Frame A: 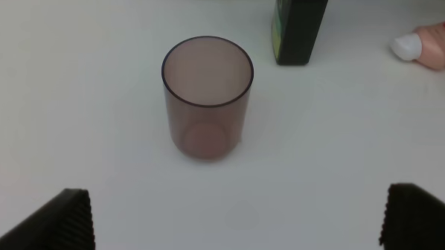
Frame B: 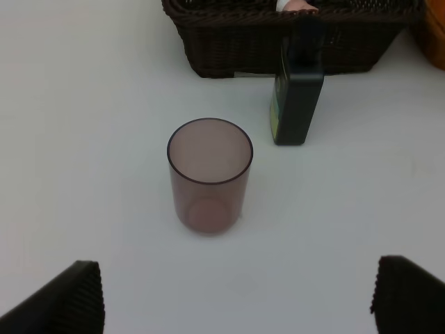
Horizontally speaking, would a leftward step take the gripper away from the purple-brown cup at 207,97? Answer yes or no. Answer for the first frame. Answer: No
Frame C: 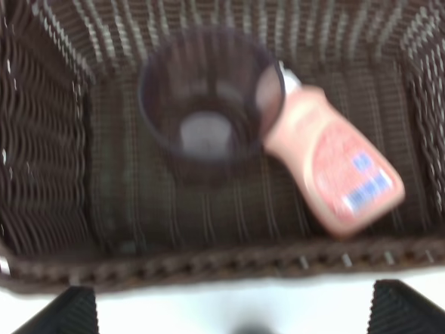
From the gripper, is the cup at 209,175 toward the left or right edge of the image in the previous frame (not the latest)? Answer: Left
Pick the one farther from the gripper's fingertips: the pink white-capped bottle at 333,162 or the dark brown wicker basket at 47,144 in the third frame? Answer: The dark brown wicker basket
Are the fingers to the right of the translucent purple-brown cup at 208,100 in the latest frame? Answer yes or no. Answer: Yes
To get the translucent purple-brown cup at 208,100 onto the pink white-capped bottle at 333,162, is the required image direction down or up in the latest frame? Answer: Down
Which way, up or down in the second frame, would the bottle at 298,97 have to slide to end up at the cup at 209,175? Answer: Down
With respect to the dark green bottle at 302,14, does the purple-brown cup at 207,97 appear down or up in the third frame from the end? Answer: Down
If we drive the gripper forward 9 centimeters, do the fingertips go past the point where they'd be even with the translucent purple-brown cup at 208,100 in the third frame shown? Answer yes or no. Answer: No
